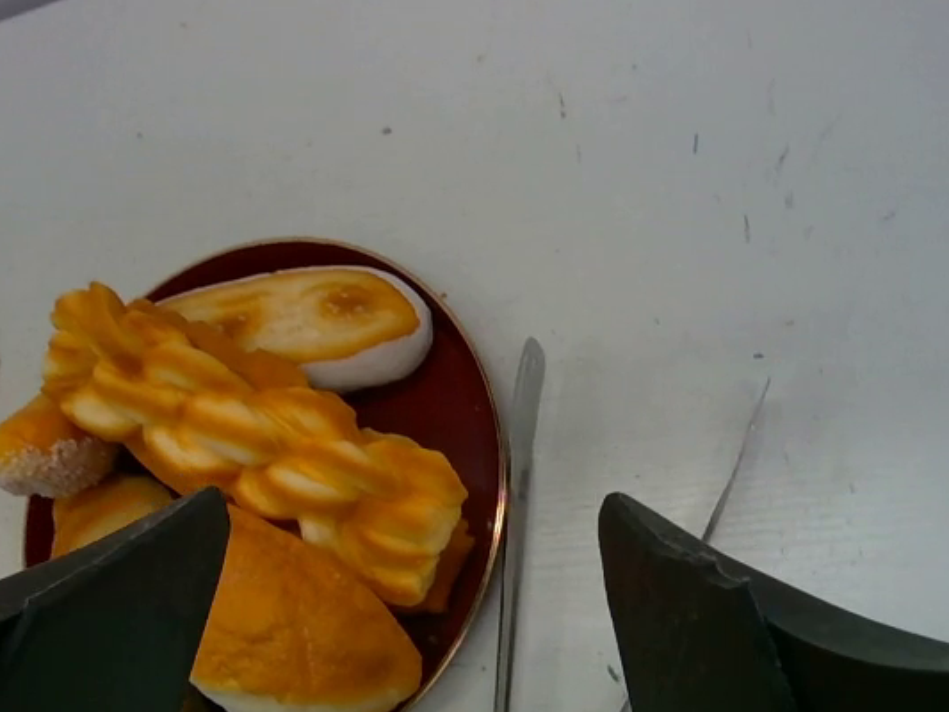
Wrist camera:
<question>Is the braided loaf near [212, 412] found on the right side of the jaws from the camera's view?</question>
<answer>no</answer>
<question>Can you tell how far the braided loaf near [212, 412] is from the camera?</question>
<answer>31.2 cm</answer>
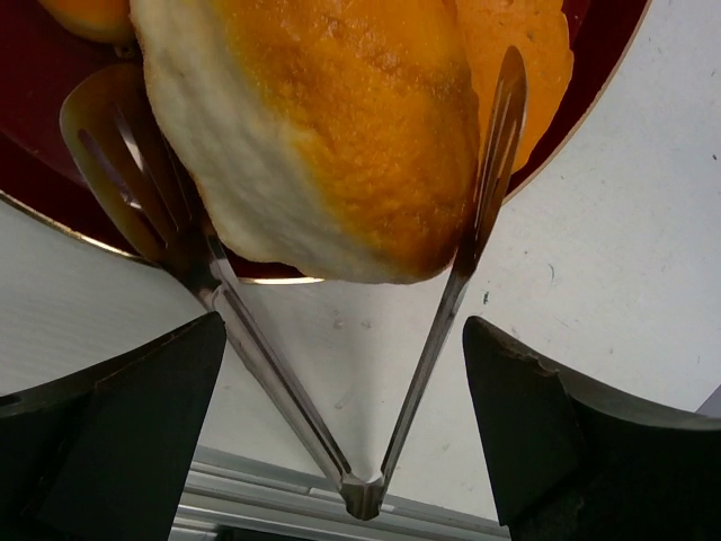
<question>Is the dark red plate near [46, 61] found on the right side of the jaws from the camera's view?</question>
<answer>no</answer>
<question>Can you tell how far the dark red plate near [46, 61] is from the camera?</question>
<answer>15.4 cm</answer>
